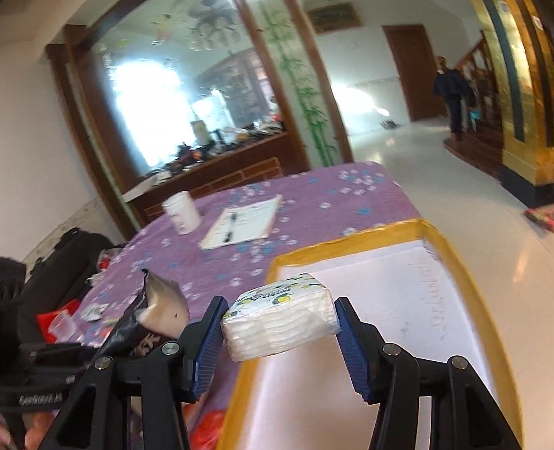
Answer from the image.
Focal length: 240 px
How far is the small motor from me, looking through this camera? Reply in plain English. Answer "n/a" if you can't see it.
n/a

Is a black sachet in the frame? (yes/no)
yes

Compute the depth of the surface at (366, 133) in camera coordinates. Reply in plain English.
Its depth is about 415.6 cm.

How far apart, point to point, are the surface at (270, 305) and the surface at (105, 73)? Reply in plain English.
I get 213.2 cm.

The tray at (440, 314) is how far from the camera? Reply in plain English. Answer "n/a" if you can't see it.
Maybe 20.1 cm.

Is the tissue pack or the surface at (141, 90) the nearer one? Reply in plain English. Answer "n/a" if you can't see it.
The tissue pack is the nearer one.

